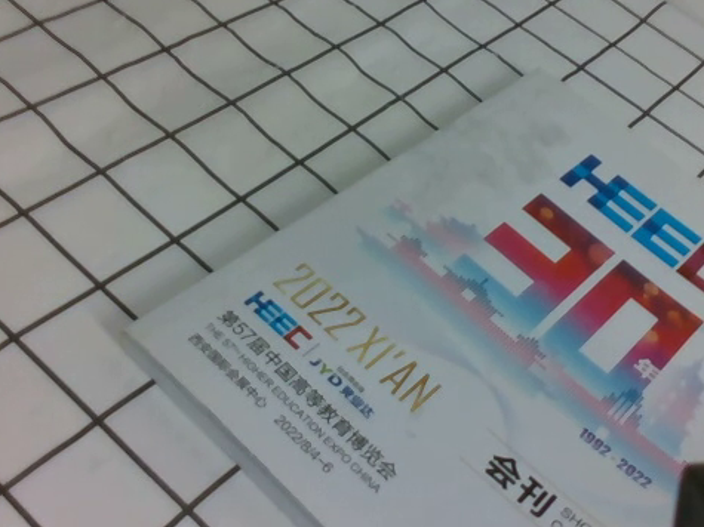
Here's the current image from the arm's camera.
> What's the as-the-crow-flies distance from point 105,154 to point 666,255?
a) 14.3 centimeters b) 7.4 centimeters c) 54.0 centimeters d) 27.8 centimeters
d
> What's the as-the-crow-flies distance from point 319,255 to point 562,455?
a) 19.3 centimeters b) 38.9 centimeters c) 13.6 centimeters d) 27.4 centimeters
c
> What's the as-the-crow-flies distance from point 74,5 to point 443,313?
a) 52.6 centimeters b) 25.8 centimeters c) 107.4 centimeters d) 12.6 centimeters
b
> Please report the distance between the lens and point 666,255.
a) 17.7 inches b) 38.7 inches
a
